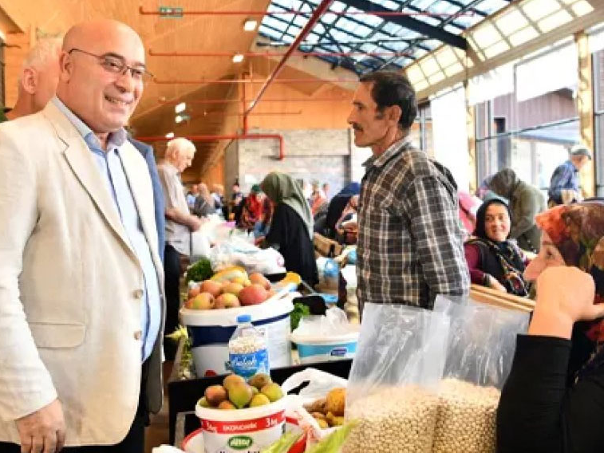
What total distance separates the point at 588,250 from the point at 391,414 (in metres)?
0.57

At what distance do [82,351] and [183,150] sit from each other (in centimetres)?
392

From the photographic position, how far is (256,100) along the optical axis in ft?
62.0

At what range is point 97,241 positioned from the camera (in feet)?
4.87

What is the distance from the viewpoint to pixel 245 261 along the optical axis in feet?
13.2

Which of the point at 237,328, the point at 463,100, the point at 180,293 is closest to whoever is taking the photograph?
the point at 237,328

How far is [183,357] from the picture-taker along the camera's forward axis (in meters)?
2.41

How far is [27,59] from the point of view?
202cm

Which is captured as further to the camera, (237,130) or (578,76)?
(237,130)

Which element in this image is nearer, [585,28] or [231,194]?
[585,28]

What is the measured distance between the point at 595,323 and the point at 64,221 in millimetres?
1190

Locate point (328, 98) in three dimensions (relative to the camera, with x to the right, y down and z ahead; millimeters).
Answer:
(809, -3947, 20415)

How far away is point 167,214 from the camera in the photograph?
485 cm

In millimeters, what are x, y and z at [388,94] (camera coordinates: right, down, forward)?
(344, -522, 2626)

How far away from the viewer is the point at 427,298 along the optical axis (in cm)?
250

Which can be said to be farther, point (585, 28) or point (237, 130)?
point (237, 130)

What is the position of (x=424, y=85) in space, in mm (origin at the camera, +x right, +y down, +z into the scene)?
(2907, -3357, 15847)

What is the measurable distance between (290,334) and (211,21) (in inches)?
441

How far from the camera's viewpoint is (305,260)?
581cm

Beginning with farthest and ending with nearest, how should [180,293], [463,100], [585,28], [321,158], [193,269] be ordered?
1. [321,158]
2. [463,100]
3. [585,28]
4. [180,293]
5. [193,269]

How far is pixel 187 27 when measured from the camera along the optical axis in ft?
39.9

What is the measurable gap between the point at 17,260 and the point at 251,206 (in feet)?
32.5

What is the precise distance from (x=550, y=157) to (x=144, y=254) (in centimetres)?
1379
